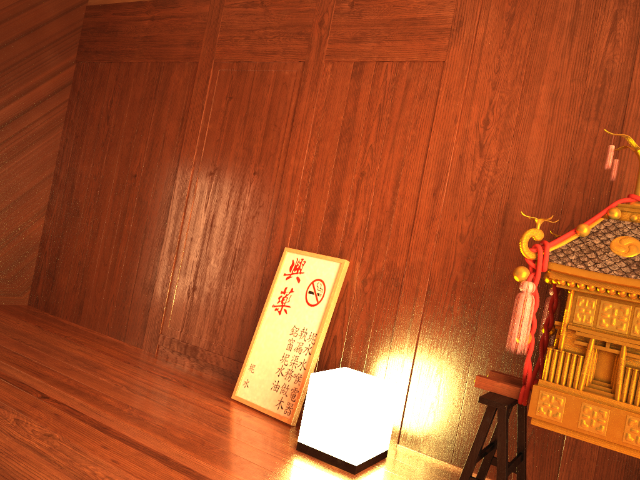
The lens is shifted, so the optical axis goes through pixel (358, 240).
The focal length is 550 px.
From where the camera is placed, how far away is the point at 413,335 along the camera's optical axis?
8.26 ft

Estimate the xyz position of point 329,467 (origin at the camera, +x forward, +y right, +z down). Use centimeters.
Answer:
(214, -11, 88)

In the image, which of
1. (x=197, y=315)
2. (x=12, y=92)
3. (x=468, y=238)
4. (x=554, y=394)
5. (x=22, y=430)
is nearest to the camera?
(x=554, y=394)

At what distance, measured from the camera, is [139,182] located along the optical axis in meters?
3.54

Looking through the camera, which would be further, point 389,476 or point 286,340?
point 286,340

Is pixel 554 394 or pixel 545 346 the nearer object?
pixel 554 394

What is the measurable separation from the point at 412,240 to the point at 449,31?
995 millimetres

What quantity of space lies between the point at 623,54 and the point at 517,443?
1588 mm

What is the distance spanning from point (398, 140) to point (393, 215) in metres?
0.37

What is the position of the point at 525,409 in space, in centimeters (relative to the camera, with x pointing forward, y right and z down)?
(210, 63, 64)

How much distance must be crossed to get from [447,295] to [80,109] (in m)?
3.03

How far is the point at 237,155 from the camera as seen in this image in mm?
3167

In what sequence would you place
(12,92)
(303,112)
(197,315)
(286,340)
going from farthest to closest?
(12,92) → (197,315) → (303,112) → (286,340)

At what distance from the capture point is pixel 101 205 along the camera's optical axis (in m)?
3.70

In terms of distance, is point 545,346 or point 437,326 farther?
point 437,326

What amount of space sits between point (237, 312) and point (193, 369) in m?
0.44

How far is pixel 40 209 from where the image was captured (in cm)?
395

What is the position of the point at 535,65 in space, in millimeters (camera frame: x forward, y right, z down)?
(2387, 763, -755)

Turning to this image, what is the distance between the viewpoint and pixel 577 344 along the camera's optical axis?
1777 millimetres

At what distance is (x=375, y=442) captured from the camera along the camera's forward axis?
7.30 feet

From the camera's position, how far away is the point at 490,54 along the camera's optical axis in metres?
2.49

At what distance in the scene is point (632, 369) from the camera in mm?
1665

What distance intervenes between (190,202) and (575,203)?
7.08 ft
